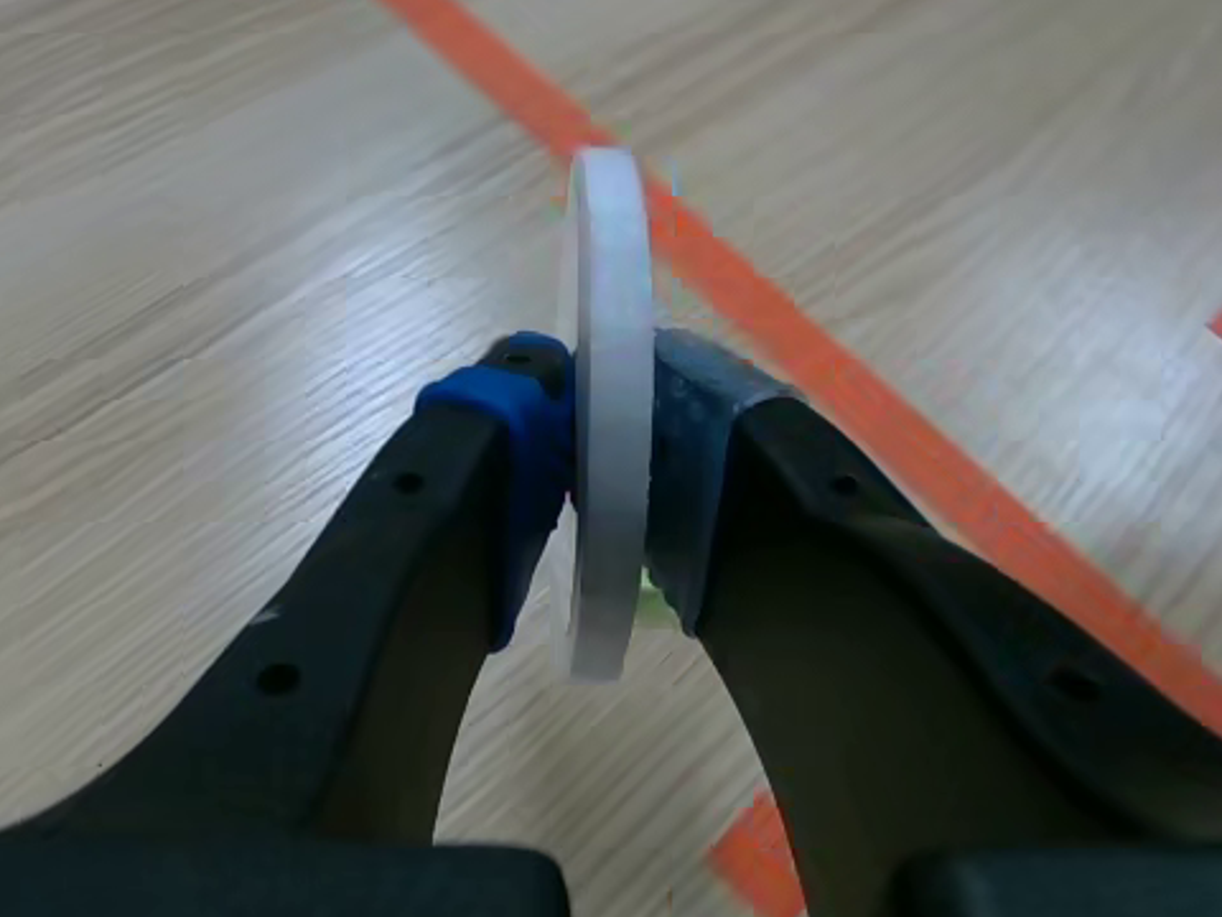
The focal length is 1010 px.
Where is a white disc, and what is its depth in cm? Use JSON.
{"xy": [607, 271], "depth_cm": 10.8}
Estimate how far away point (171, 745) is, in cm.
6.2
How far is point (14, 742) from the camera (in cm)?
19.9
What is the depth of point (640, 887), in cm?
19.6
